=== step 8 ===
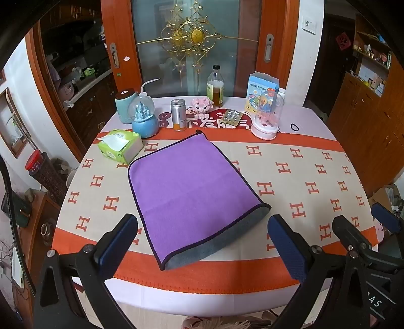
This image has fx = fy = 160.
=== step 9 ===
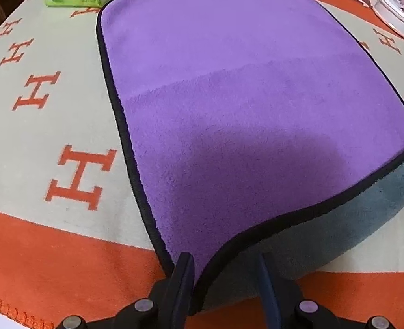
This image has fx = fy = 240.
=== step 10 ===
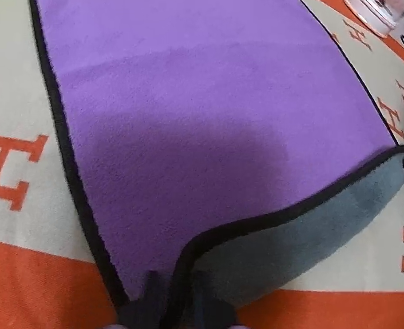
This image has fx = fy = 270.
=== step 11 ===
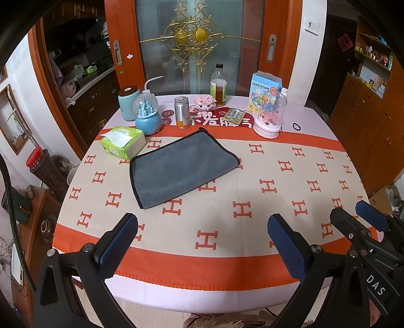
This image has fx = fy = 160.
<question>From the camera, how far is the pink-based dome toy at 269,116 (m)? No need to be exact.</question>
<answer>The camera is 0.49 m from the pink-based dome toy at 269,116.</answer>
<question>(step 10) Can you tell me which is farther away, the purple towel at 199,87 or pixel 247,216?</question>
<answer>I'd go with the purple towel at 199,87.</answer>
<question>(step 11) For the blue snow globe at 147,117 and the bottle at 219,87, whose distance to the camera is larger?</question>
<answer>The bottle, by depth.</answer>
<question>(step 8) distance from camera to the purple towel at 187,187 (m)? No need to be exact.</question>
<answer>0.41 m from the camera.</answer>
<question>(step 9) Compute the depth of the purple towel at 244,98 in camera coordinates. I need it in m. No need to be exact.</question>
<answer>0.18 m.</answer>
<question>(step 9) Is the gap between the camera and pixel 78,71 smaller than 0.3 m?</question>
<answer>Yes.</answer>
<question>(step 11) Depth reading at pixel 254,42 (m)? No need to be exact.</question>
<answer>The depth is 0.54 m.</answer>
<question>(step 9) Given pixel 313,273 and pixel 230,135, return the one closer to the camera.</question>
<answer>It looks like pixel 313,273 is nearer.</answer>
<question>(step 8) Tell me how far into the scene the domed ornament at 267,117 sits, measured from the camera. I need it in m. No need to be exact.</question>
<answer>0.48 m, roughly.</answer>
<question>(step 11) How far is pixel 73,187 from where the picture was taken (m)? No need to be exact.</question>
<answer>It's about 0.40 m away.</answer>
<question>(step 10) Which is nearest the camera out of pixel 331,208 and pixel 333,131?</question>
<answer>It looks like pixel 331,208 is nearer.</answer>
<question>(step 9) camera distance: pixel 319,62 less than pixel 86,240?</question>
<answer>No.</answer>
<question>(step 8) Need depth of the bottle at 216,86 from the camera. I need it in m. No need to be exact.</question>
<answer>That's 0.59 m.</answer>
